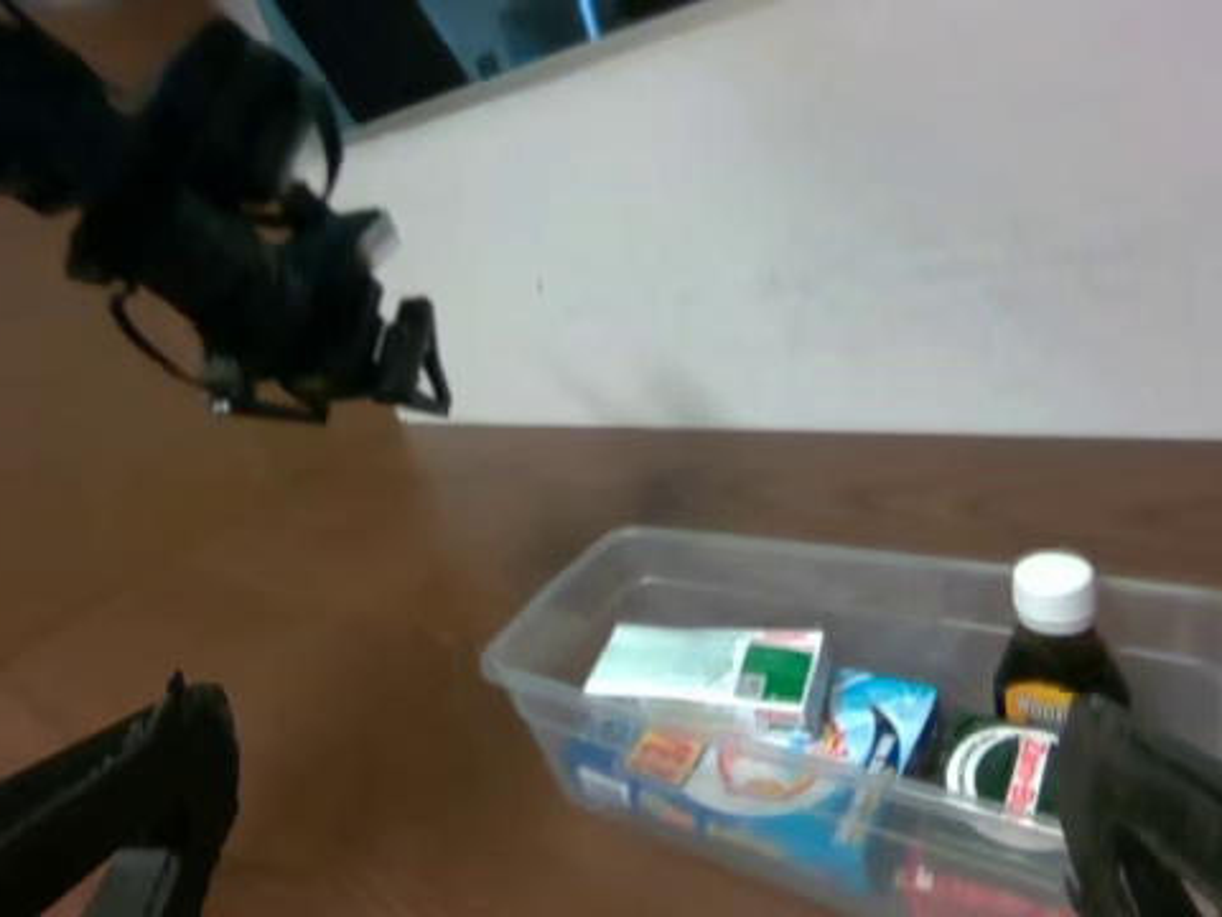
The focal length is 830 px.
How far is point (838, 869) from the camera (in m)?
0.332
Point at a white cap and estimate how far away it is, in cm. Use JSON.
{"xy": [1050, 571], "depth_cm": 32.6}
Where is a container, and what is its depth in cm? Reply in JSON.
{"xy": [910, 610], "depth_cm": 39.6}
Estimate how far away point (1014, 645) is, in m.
0.343
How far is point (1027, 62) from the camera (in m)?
0.529
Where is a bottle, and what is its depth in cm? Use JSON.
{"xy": [1055, 666], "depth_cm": 32.8}
